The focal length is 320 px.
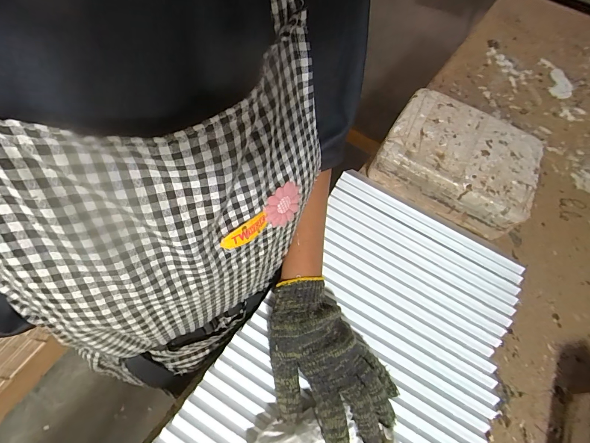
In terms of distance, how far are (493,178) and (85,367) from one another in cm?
132.5

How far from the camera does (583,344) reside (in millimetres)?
464

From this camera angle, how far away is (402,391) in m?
0.36

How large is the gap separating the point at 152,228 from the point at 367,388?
0.27 meters

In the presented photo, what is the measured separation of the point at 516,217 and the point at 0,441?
1.50m

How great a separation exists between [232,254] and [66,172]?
12.6cm

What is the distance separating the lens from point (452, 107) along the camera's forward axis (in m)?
0.54

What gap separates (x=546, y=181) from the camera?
1.716 feet

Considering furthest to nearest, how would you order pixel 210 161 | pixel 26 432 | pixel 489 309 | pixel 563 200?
pixel 26 432, pixel 563 200, pixel 489 309, pixel 210 161

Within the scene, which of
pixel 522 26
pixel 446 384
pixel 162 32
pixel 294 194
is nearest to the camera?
pixel 162 32

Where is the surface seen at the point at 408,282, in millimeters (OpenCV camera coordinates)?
(149, 80, 425)

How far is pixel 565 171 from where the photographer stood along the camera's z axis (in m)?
0.49

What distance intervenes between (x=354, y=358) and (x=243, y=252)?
17.4cm

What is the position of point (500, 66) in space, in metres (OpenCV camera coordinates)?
(0.430, -0.326, 0.679)

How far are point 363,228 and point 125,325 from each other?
32.3 cm

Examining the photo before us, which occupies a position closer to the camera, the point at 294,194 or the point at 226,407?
the point at 294,194

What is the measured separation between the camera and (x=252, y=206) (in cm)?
23.8

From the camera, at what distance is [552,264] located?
19.92 inches

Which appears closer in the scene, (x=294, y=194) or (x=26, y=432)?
(x=294, y=194)

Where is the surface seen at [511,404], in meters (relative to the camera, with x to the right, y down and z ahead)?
(0.296, 0.250, 0.442)

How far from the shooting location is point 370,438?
312mm

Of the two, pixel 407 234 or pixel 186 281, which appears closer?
pixel 186 281

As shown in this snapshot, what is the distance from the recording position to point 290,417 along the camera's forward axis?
315mm
